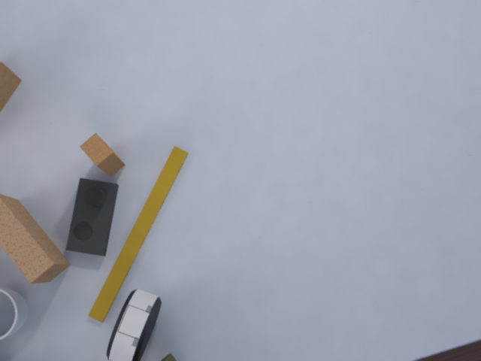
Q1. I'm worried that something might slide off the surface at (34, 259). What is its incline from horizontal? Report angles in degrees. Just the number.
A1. 0

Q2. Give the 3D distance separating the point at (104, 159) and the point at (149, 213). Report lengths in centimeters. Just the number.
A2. 11

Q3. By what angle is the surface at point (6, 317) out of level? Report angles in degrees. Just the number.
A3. 0

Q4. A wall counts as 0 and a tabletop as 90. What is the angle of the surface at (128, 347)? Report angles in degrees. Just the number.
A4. 68

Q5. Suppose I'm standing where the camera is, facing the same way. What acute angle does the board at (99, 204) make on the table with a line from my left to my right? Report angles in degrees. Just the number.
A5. 81

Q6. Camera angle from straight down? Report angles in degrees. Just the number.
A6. 8

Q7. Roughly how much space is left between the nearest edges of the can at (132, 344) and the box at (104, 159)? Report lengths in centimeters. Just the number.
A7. 14

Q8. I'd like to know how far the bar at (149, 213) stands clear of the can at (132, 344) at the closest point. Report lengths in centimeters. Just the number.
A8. 2

